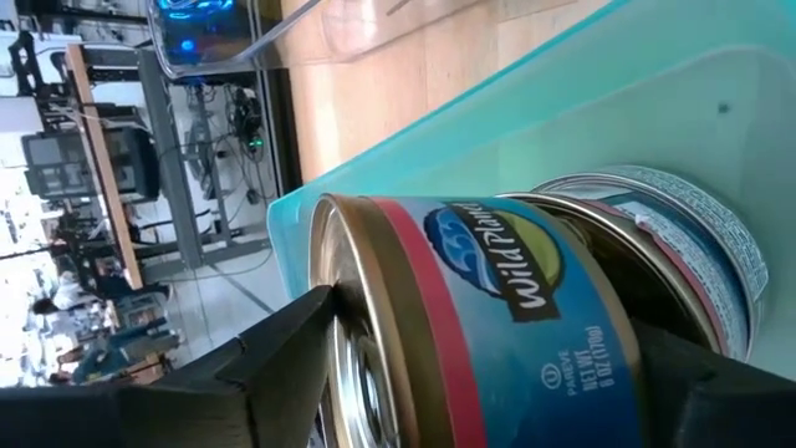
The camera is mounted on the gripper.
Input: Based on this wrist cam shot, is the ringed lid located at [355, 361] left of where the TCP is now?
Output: yes
